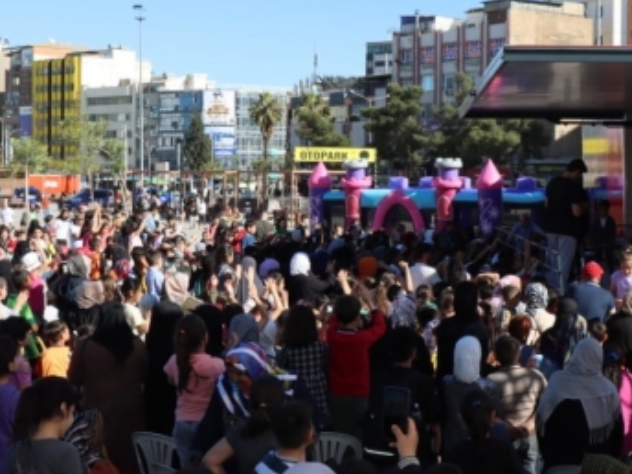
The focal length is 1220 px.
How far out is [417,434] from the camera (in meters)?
6.47

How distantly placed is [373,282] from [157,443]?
5492 mm

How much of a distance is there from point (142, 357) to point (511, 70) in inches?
258

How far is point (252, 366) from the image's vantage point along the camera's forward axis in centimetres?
676

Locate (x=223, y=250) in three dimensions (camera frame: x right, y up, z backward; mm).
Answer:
(-1195, -178, -15688)

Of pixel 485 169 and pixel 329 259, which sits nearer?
pixel 329 259

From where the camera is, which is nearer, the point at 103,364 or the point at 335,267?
the point at 103,364

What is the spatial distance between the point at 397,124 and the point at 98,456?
74287mm

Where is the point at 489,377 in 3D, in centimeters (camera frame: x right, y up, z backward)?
(97, -79, -686)

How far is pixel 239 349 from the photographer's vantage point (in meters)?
6.86

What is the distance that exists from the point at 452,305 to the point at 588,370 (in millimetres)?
2627

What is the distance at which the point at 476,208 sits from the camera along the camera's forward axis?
23937mm

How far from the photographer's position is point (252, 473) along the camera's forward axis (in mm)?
5299

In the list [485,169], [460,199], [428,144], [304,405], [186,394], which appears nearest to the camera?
[304,405]

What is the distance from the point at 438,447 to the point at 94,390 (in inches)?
81.0

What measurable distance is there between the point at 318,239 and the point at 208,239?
567 centimetres

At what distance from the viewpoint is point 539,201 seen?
24675 mm

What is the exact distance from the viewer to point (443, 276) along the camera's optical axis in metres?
14.1

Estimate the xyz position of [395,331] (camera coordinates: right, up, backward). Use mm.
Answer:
(452, -535, -6908)

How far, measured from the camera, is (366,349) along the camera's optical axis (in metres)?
7.33

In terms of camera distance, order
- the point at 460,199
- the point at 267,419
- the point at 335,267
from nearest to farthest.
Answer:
1. the point at 267,419
2. the point at 335,267
3. the point at 460,199

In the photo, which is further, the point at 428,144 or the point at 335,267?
the point at 428,144

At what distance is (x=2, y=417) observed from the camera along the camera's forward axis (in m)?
5.88
